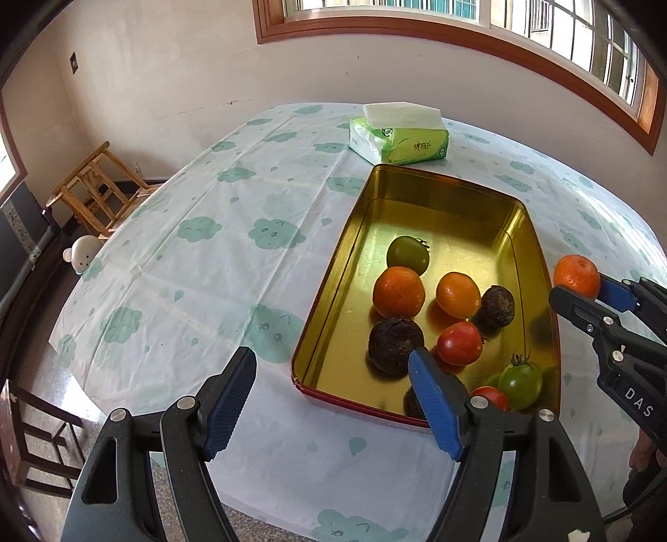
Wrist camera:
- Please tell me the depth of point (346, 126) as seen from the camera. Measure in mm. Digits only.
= 444
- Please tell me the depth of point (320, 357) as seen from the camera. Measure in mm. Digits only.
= 184
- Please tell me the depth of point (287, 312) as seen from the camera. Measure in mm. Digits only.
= 210
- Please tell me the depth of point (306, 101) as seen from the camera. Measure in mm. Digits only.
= 769
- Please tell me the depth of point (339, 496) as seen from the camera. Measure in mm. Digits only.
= 125
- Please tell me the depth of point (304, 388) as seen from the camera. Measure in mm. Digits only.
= 127
